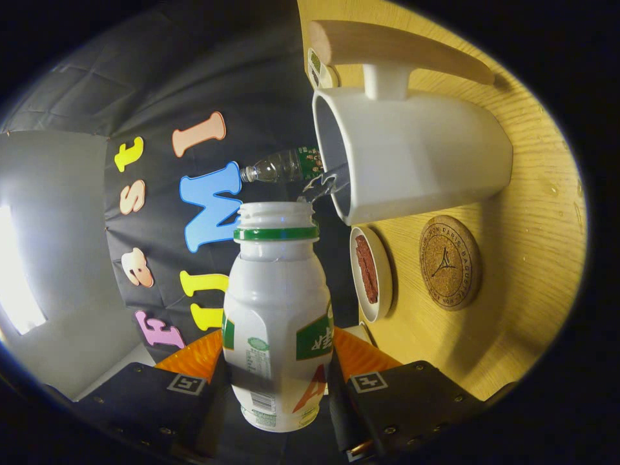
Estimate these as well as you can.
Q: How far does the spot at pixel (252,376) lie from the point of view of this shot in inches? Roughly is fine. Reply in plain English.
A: From the viewpoint of this photo, the spot at pixel (252,376) is 3 inches away.
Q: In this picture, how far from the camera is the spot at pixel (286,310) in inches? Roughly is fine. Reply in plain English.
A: The distance between the lens and the spot at pixel (286,310) is 3 inches.
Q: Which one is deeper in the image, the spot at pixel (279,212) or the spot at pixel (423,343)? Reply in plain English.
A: Of the two, the spot at pixel (423,343) and the spot at pixel (279,212), the farther is the spot at pixel (423,343).
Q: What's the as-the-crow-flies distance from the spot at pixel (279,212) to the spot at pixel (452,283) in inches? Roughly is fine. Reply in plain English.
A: The actual distance between the spot at pixel (279,212) and the spot at pixel (452,283) is close to 6 inches.
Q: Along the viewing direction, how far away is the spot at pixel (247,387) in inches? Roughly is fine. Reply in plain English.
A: The range from the camera to the spot at pixel (247,387) is 3 inches.
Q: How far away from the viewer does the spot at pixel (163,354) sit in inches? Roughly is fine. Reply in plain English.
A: The spot at pixel (163,354) lies at roughly 30 inches from the camera.
